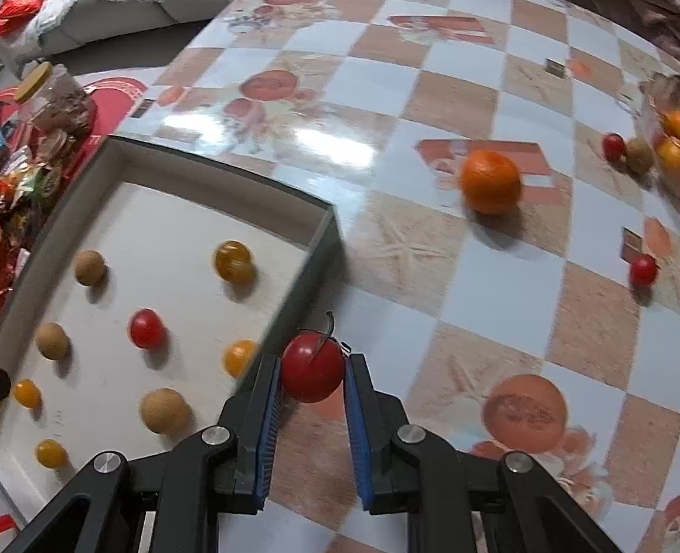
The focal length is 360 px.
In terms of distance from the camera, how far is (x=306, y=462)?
172mm

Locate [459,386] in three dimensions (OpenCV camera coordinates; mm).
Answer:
(63, 57, 176)

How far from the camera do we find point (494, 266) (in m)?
0.20

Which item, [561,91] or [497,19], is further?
[497,19]

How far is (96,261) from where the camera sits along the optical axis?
0.21 metres

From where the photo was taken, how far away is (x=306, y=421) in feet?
0.59

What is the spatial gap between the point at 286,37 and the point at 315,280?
25.8cm

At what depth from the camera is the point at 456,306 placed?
0.19 meters

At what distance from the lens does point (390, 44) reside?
0.893 feet

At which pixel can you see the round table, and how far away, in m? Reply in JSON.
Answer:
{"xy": [437, 52], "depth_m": 0.262}

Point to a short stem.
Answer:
(330, 326)

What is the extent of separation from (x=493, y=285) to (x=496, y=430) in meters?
0.08

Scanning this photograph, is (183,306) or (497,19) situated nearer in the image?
(183,306)

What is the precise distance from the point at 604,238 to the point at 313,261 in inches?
7.45

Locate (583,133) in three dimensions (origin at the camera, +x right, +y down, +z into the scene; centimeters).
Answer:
(19.2, -10.9, 21.8)

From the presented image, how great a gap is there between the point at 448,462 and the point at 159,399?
0.15 meters

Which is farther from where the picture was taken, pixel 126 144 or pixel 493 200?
pixel 126 144

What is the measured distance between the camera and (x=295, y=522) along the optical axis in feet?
0.53

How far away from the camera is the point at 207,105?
0.896ft
